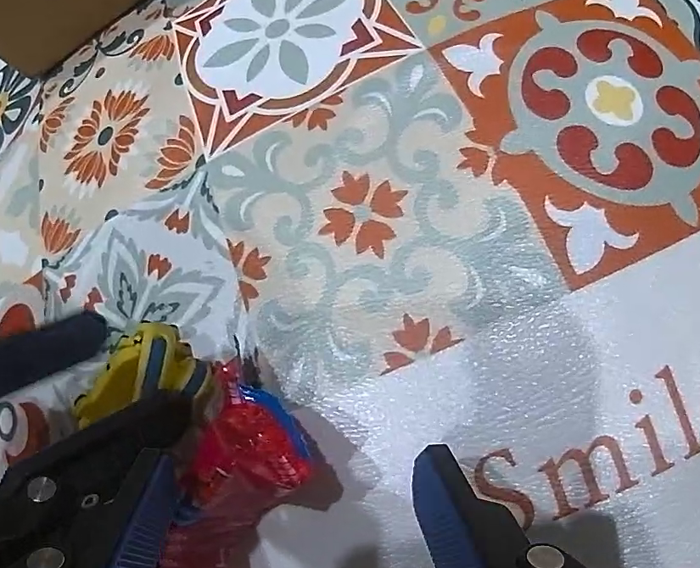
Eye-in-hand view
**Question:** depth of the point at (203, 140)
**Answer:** 19.5 centimetres

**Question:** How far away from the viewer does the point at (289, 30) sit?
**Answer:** 19.8 centimetres

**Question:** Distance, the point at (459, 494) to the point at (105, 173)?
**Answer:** 19.3 centimetres

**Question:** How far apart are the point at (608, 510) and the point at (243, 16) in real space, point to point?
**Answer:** 23.2 centimetres

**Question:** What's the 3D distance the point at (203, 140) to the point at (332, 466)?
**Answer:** 13.2 centimetres

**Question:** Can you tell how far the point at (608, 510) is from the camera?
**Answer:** 11.6 centimetres

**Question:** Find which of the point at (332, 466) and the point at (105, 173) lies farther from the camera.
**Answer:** The point at (105, 173)

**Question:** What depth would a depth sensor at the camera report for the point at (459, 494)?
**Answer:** 9.6 centimetres

